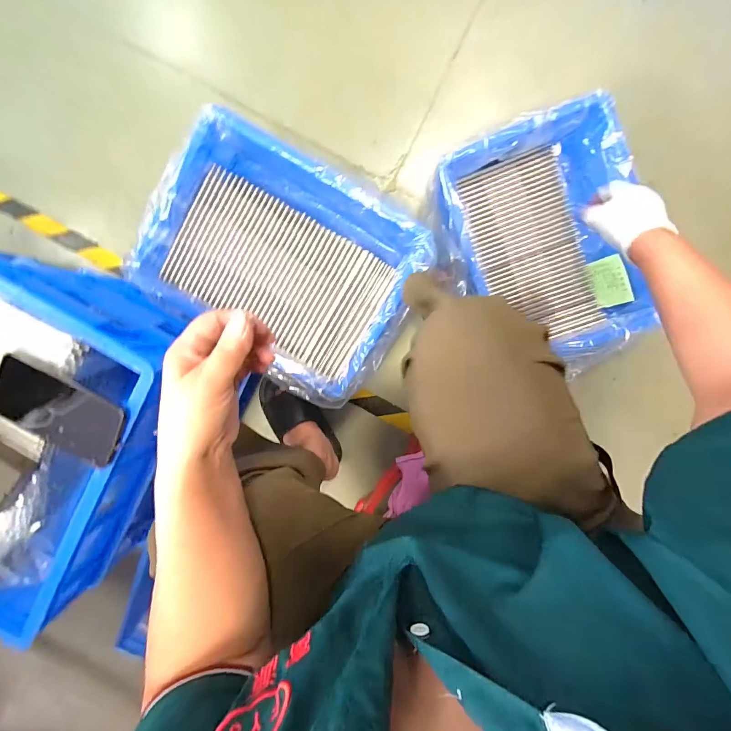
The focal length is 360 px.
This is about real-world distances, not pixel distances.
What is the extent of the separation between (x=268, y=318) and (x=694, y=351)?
0.555m

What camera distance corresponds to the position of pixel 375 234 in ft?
2.035

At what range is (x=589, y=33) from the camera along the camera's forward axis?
736 millimetres

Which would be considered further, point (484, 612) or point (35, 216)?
point (35, 216)

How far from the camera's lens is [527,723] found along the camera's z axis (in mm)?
128

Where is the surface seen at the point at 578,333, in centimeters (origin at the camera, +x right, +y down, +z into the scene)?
(40.8, -6.1, 68.0)

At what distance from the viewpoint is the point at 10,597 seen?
17.77 inches

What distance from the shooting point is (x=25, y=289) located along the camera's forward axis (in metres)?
0.401

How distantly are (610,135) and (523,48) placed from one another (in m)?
0.356

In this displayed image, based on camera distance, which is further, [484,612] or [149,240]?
[149,240]

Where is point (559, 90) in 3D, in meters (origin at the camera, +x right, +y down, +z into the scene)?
(0.442, -0.629, 0.811)

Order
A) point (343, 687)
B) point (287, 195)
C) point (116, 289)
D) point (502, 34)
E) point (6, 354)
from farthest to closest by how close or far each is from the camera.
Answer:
point (502, 34)
point (287, 195)
point (116, 289)
point (6, 354)
point (343, 687)

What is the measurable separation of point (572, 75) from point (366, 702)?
43.84 inches

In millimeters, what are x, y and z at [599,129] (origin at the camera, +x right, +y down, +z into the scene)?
(398, -401, 603)

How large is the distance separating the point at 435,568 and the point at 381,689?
0.224ft

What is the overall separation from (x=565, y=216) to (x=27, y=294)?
33.56 inches

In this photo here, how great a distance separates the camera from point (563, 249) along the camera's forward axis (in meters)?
0.713

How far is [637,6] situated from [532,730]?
1103mm

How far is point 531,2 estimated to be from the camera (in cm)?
71.9

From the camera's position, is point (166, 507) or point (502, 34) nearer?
point (166, 507)

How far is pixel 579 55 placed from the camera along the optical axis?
2.509 ft

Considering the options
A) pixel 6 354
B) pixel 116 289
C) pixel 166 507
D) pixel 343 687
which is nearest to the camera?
pixel 343 687

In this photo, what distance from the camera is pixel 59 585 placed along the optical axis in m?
0.437
